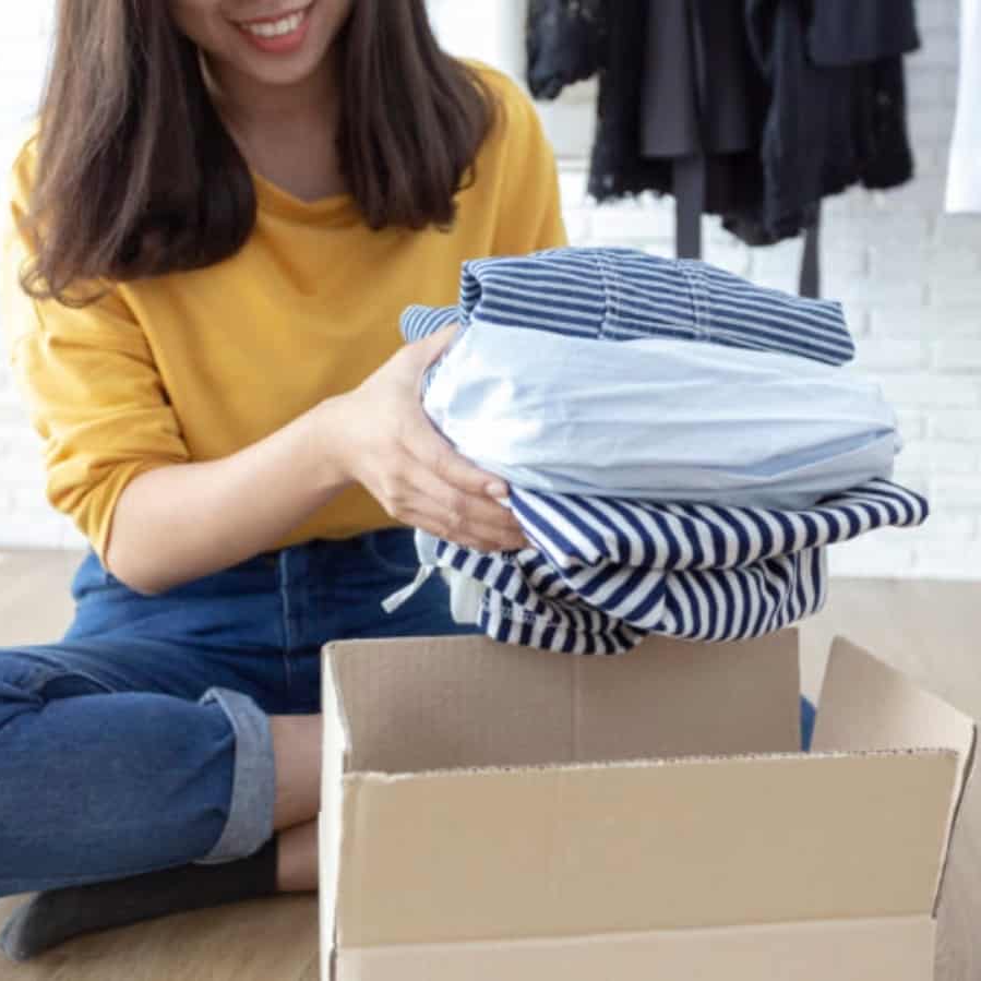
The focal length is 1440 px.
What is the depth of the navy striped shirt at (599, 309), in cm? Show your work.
Endpoints: (402, 314), (853, 340)
Real span ≈ 23.1 cm
Apparent span = √((853 − 402)² + (340 − 314)²) = 452 px
Distance from the camera = focal length × real span / apparent span = 1440 × 23.1 / 452 = 73.6 cm
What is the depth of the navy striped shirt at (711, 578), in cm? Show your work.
Endpoints: (436, 543), (873, 531)
Real span ≈ 21.0 cm
Apparent span = √((873 − 436)² + (543 − 531)²) = 437 px
Distance from the camera = focal length × real span / apparent span = 1440 × 21.0 / 437 = 69.2 cm
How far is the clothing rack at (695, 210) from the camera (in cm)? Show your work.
Endpoints: (673, 202), (820, 247)
Real span ≈ 18.9 cm
Apparent span = √((820 − 673)² + (247 − 202)²) = 154 px
Distance from the camera = focal length × real span / apparent span = 1440 × 18.9 / 154 = 176.7 cm
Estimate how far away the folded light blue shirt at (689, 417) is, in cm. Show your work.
Endpoints: (422, 399), (899, 441)
Real span ≈ 22.4 cm
Apparent span = √((899 − 422)² + (441 − 399)²) = 479 px
Distance from the camera = focal length × real span / apparent span = 1440 × 22.4 / 479 = 67.3 cm
